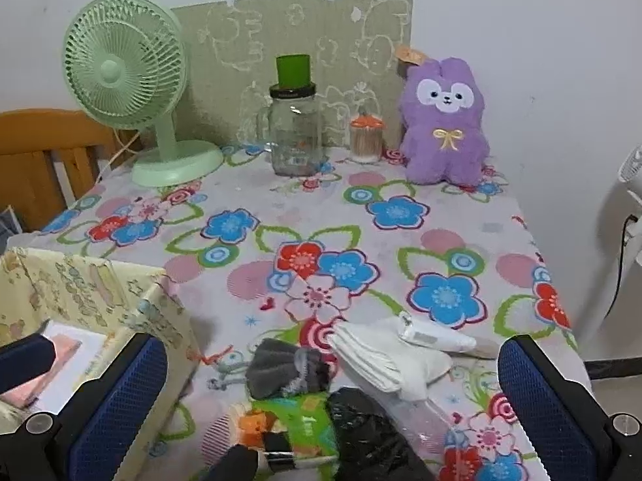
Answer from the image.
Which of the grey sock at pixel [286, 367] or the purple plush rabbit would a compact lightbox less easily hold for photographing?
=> the purple plush rabbit
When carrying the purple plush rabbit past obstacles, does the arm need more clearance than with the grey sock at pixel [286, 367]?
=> yes
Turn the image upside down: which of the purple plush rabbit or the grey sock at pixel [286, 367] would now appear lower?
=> the purple plush rabbit
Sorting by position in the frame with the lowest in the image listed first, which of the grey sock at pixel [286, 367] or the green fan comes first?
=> the grey sock
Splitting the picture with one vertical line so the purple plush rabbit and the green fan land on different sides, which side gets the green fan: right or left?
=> left
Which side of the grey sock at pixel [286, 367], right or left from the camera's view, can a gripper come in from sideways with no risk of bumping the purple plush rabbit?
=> left
